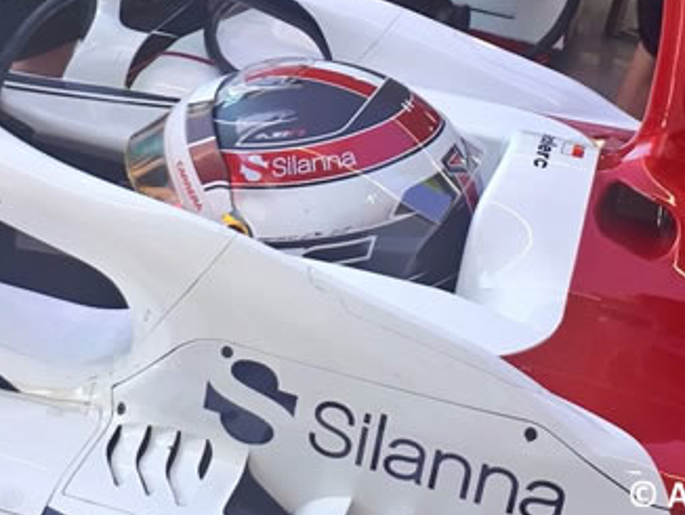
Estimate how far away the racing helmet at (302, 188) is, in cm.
132.0
